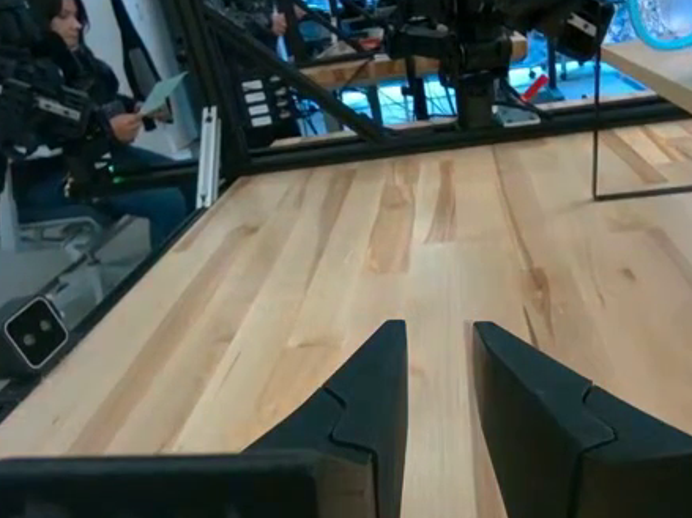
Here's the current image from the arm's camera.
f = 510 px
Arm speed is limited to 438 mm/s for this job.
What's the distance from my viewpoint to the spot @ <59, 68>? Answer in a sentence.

Its depth is about 74.9 cm.

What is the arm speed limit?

438 mm/s

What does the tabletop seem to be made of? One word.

Wood

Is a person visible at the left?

Yes, there is

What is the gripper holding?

Nothing, it's empty

